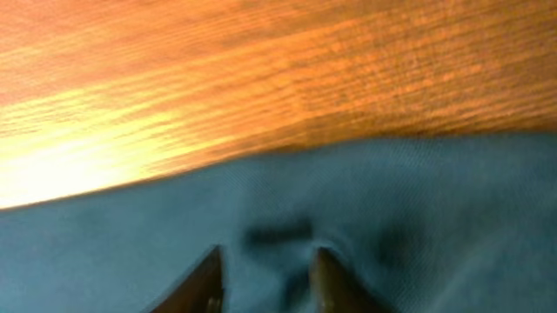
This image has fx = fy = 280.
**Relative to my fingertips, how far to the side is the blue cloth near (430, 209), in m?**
Right 0.059 m

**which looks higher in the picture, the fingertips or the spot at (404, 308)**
The fingertips

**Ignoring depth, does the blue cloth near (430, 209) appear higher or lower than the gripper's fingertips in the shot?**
Higher

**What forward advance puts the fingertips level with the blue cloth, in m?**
0.017 m

